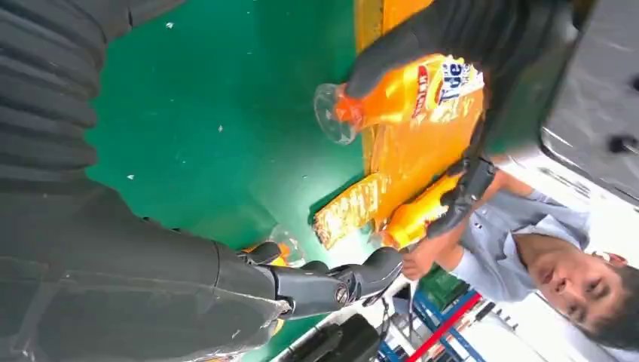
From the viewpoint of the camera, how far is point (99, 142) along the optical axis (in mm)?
239

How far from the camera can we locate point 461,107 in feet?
1.732

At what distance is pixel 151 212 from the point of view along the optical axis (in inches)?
12.10

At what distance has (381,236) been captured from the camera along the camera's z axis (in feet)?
2.041
